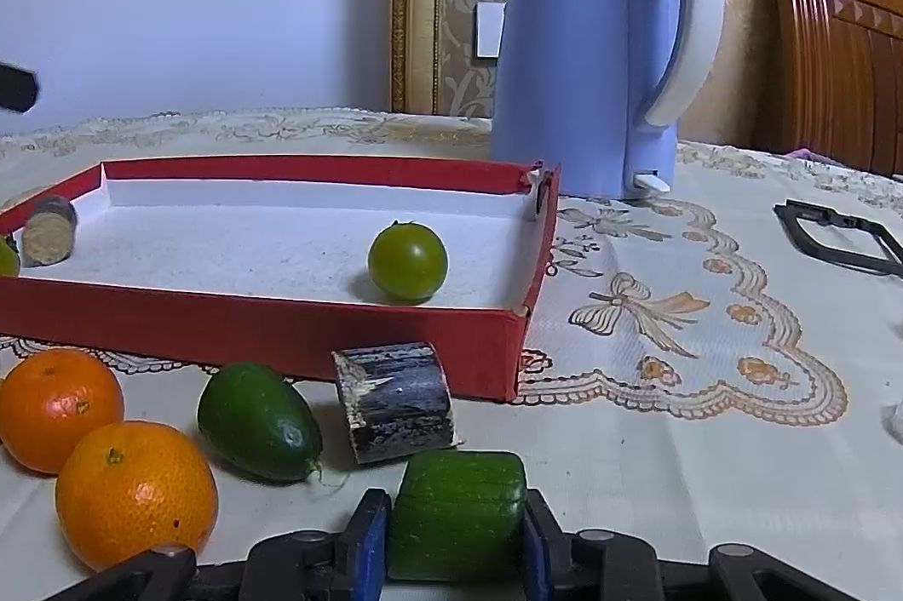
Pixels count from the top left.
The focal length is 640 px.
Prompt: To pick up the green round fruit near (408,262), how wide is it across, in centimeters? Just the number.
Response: 3.5

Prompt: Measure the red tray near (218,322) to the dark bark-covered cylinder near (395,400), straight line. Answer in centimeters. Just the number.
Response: 8.5

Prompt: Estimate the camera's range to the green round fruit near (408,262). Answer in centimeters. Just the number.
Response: 26.9

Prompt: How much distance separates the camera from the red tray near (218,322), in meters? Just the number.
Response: 0.222

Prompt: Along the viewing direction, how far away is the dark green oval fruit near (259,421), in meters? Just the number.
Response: 0.176

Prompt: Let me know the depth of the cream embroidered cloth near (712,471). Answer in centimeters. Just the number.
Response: 19.2

